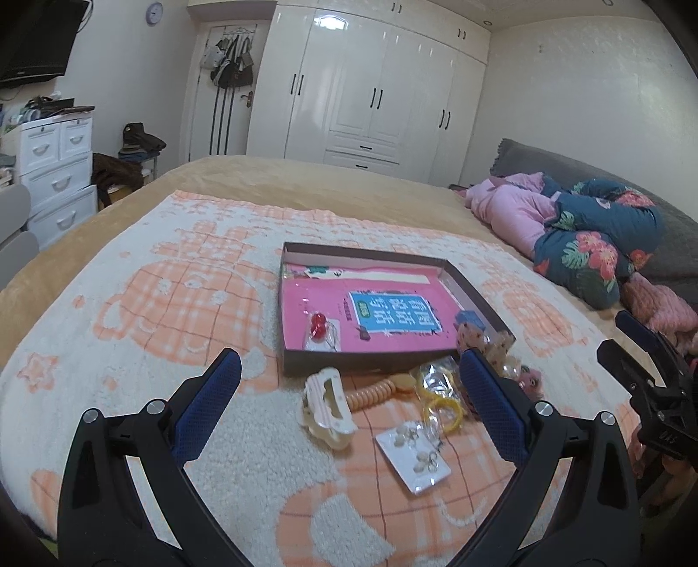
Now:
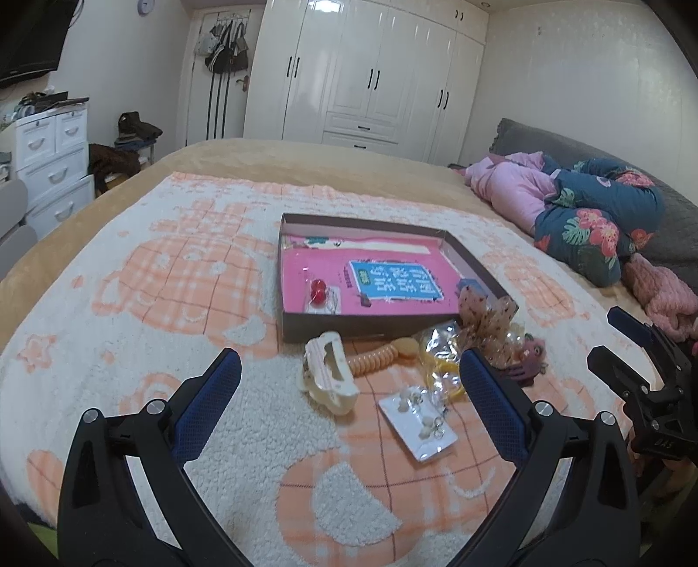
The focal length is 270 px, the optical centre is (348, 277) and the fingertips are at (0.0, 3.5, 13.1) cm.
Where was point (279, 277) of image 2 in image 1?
[279, 309]
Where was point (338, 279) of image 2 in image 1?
[338, 312]
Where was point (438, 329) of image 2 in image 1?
[435, 364]
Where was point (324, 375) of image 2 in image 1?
[324, 412]
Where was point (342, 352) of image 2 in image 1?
[341, 389]
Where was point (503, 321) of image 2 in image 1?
[499, 355]
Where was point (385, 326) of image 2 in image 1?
[384, 360]
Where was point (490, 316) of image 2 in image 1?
[487, 350]
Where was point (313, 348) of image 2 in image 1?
[313, 385]
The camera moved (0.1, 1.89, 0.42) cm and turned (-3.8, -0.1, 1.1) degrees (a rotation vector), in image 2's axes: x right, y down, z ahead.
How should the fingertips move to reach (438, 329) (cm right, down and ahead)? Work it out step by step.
Same point in image 1: (435, 364)
Lens distortion: too large to triangulate
Depth by eye: about 26.2 cm
Right of the camera: about 9.2 cm
Down from the camera: about 5.3 cm
From the fingertips = (right, down, depth) - fingertips = (9.2, 5.3, 26.2) - (0.0, 3.5, 13.1) = (9.2, 1.8, 13.1) cm
Would closing now pinch that exact spot? no
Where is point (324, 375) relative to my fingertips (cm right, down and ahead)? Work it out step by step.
Same point in image 1: (324, 412)
Lens distortion: too large to triangulate
Depth by eye: about 19.1 cm
Right of the camera: about -1.8 cm
Down from the camera: about 7.3 cm
From the fingertips = (right, down, depth) - fingertips = (-1.8, 7.3, 19.1) - (0.0, 3.5, 13.1) = (-1.8, 3.8, 6.0) cm
Would closing now pinch that exact spot? no
